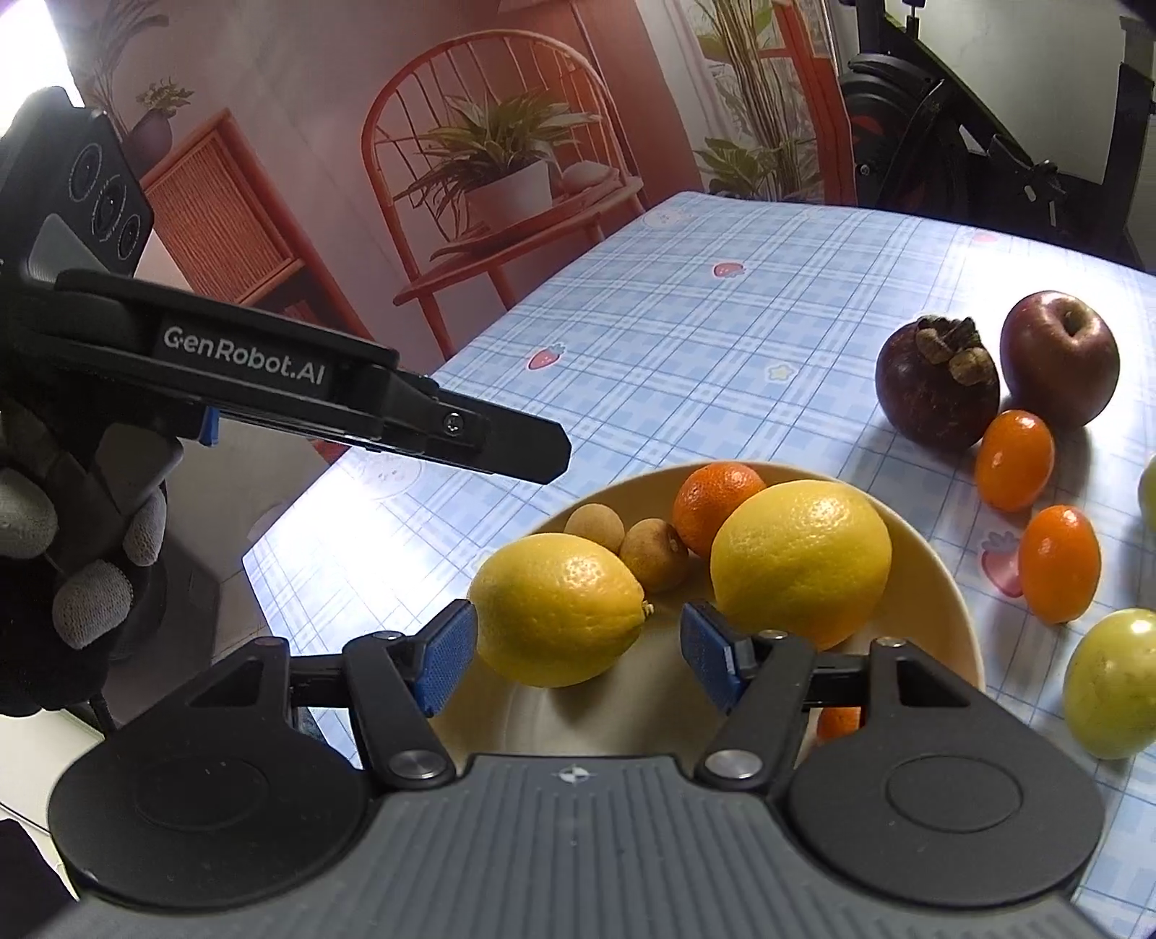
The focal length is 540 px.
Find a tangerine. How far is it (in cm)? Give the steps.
Location: (712, 498)
Endpoints: (680, 539), (741, 463)
Apparent size = √((741 − 680)² + (539 − 463)²) = 97 px
Physical size ≈ 3.8 cm
Depth = focal length × physical size ÷ apparent size = 540 × 3.8 ÷ 97 = 21.2 cm
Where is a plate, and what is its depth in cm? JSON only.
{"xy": [932, 578], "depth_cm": 14.8}
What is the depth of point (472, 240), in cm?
81.2
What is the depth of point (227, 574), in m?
1.334
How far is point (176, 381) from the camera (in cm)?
8.5
